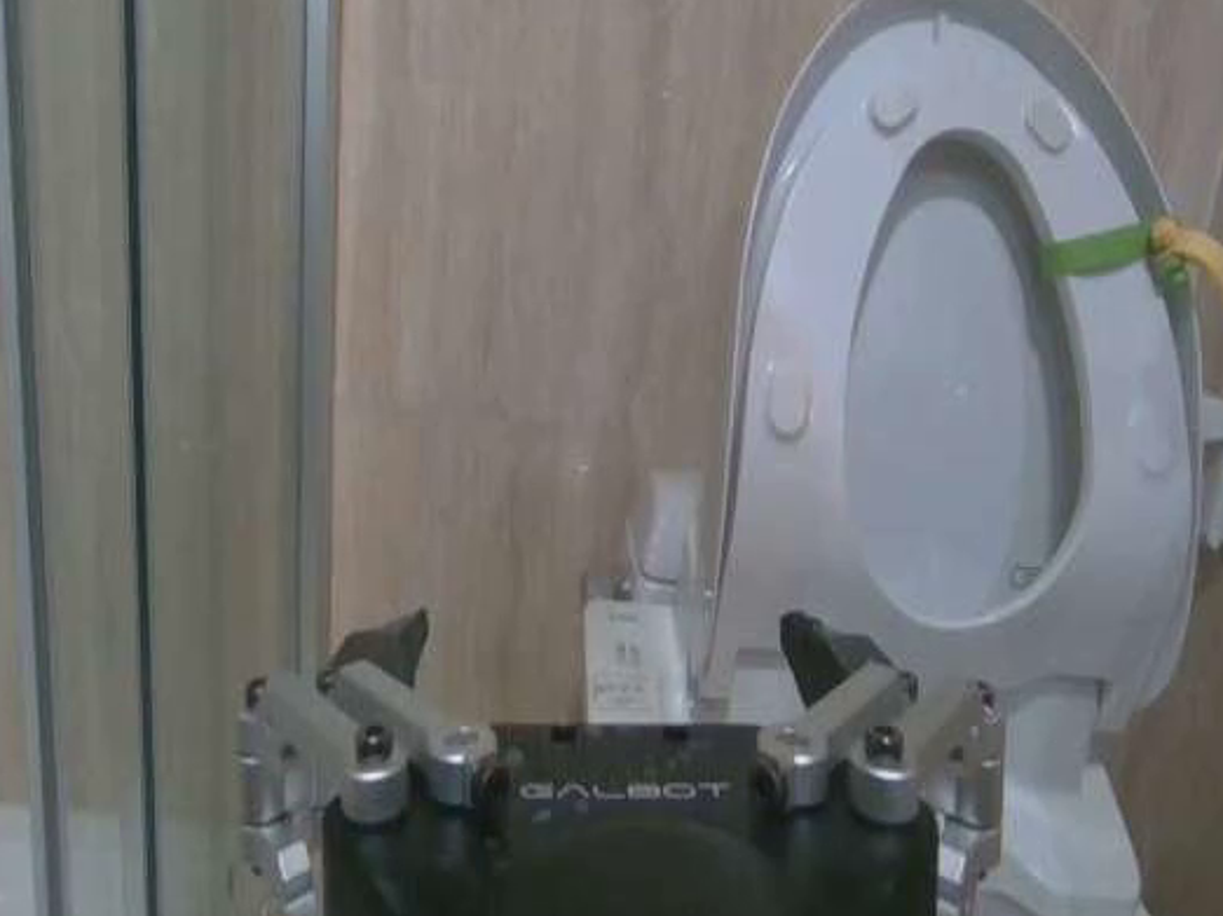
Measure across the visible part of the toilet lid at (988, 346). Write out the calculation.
Actual size ≈ 36.8 cm
Edges: (740, 325), (1195, 364)
Apparent size = √((1195 - 740)² + (364 - 325)²) = 457 px
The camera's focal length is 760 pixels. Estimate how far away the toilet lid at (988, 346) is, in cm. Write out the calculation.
Depth = focal length · actual size / apparent size = 760 · 36.8 / 457 = 61.2 cm
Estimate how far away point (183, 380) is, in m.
0.625
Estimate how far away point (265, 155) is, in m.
0.792
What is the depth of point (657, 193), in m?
0.895
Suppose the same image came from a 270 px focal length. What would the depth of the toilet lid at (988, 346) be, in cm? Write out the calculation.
Depth = focal length · actual size / apparent size = 270 · 36.8 / 457 = 21.7 cm
